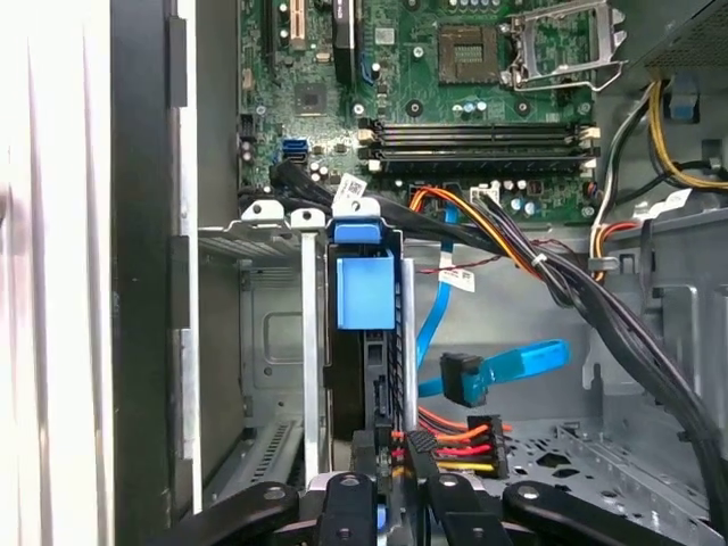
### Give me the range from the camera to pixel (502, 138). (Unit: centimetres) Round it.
30 cm

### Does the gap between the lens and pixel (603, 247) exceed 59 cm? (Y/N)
N

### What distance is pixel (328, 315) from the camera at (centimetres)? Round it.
17 cm

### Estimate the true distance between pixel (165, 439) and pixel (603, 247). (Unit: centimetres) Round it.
27 cm

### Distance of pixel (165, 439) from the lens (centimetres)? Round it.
15 cm

